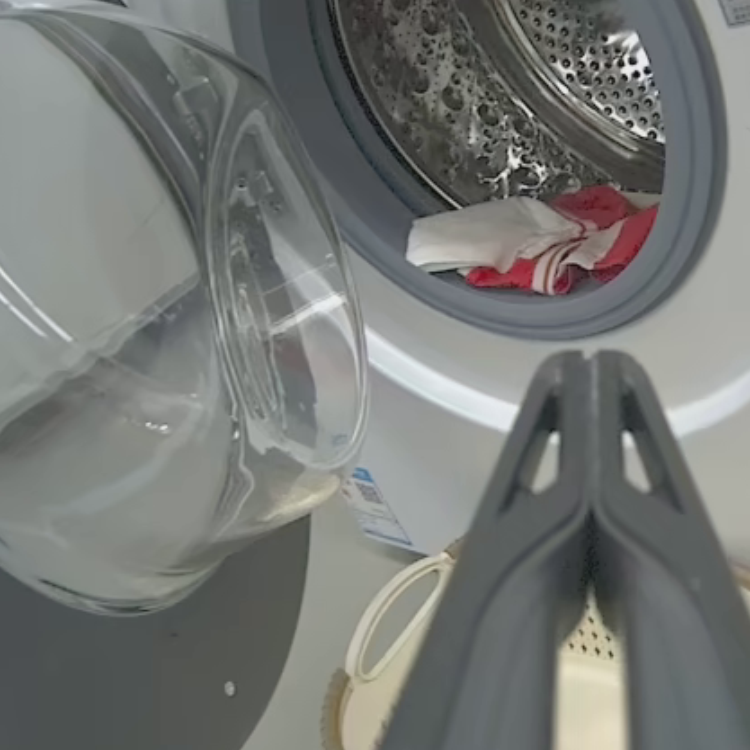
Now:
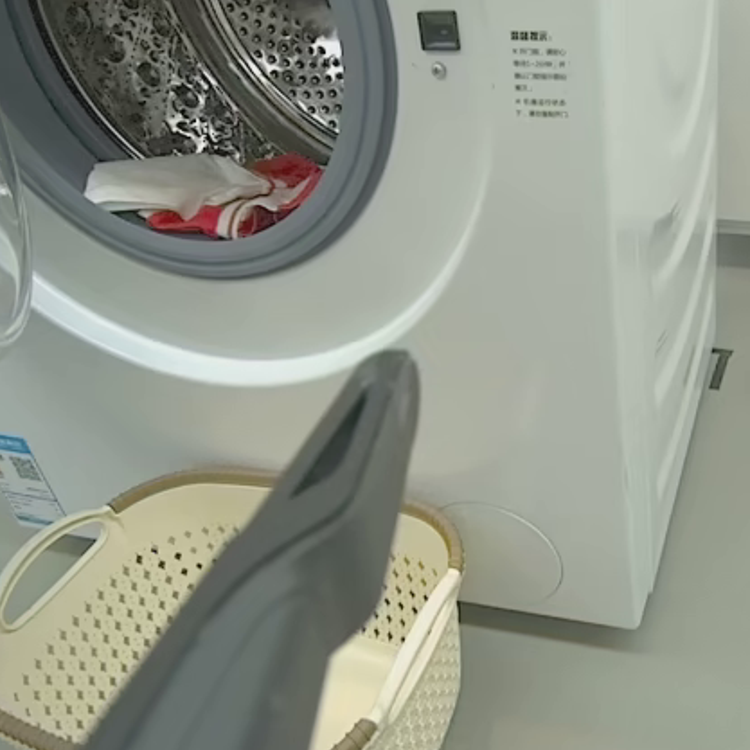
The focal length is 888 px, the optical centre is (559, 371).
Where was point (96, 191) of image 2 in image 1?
[416, 253]
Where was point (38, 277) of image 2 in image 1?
[369, 332]
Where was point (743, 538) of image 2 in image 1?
out of view
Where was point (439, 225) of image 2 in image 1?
out of view
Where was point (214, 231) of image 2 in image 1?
[530, 286]
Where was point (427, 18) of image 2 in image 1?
out of view
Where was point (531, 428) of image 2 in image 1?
out of view
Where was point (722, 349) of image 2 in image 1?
out of view
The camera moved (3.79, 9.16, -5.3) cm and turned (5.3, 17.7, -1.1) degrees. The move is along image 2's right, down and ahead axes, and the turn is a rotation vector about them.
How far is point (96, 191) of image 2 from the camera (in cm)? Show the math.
In image 1: (416, 253)
Lens distortion: small
Without the rotation = (416, 253) rotated by (-5.3, -17.7, 1.1) degrees = (114, 323)
Shift in y = 323 − 191 = 132 px
Pixels from centre = 323 − 371 = -48 px
Depth = (focal length × move down − pixels from centre × move ahead) / shift = (888 × 9.16 − (-48) × (-5.3)) / 132 = (8134.08 − 254.4) / 132 = 7879.68 / 132 = 59.7 cm
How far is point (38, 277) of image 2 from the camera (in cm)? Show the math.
In image 1: (369, 332)
Lens distortion: small
Without the rotation = (369, 332) rotated by (-5.3, -17.7, 1.1) degrees = (51, 408)
Shift in y = 408 − 277 = 131 px
Pixels from centre = 408 − 371 = 37 px
Depth = (focal length × move down − pixels from centre × move ahead) / shift = (888 × 9.16 − 37 × (-5.3)) / 131 = (8134.08 − (-196.1)) / 131 = 8330.18 / 131 = 63.6 cm
